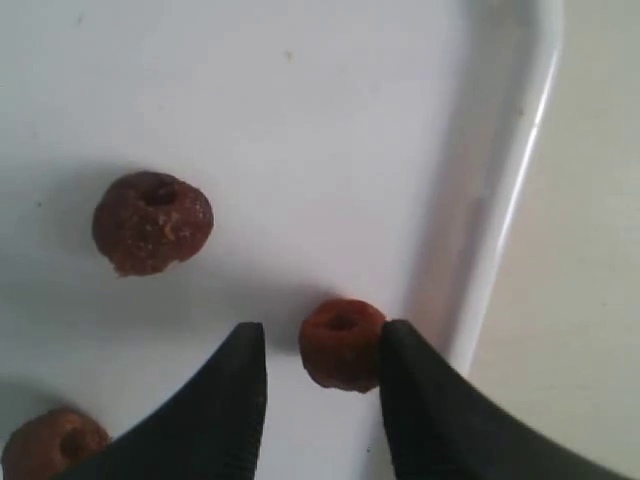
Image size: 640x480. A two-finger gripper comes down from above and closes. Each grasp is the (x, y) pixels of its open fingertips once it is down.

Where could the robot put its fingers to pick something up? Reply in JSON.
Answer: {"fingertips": [[97, 138], [221, 283]]}

